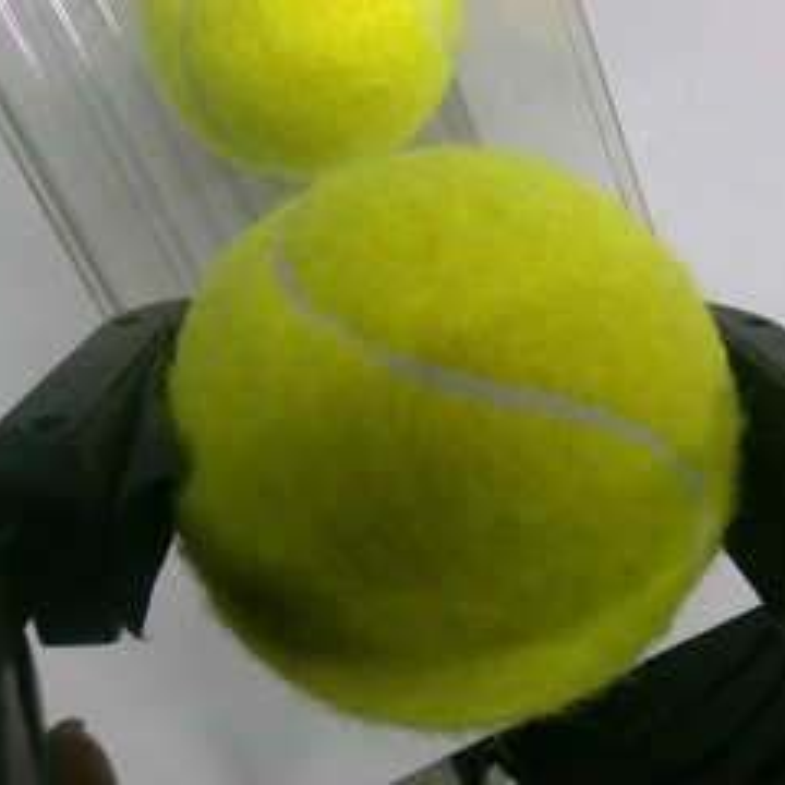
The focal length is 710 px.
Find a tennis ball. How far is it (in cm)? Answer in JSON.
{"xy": [302, 80], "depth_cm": 12.9}
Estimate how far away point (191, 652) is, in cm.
22.0
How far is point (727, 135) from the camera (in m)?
0.214
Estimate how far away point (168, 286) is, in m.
0.194
